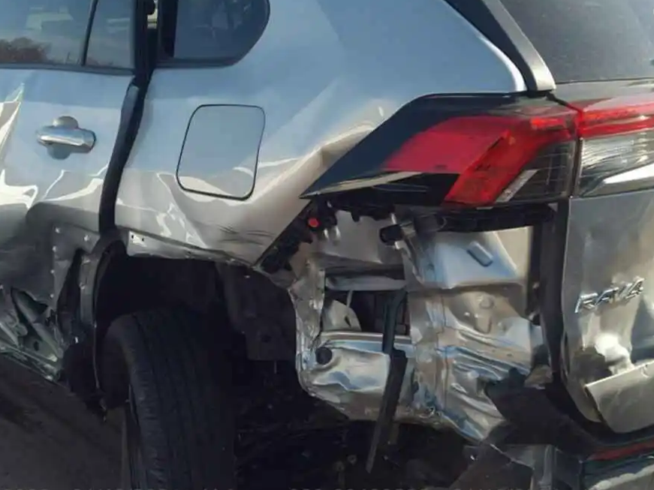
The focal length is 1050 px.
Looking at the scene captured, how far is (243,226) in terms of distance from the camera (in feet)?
8.11

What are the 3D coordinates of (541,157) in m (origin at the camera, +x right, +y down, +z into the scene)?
(0.40, -0.16, 1.98)

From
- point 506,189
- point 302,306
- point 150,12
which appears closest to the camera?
point 506,189

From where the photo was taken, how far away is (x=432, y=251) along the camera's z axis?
2094mm

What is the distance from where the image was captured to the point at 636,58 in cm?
231

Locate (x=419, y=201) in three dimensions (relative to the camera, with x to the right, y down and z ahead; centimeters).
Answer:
(18, -9, 208)

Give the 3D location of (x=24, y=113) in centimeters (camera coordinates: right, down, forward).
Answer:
(-96, -42, 327)

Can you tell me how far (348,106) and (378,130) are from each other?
12 centimetres

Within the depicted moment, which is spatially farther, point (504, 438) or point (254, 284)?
point (254, 284)

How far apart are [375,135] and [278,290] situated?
2.36ft

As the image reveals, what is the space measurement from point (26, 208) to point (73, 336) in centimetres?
43

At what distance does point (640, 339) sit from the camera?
2.20 m

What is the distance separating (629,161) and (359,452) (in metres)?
1.16

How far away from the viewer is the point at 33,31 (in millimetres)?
3439

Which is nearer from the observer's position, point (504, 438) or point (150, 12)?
point (504, 438)

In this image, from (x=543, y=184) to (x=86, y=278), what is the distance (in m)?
1.62

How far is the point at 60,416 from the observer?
4.27m

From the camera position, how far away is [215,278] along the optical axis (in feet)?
9.69

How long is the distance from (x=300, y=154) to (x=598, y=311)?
710mm

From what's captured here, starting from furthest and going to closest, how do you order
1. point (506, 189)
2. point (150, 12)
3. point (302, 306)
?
1. point (150, 12)
2. point (302, 306)
3. point (506, 189)

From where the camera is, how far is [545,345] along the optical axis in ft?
6.74

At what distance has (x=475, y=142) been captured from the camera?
1993 mm
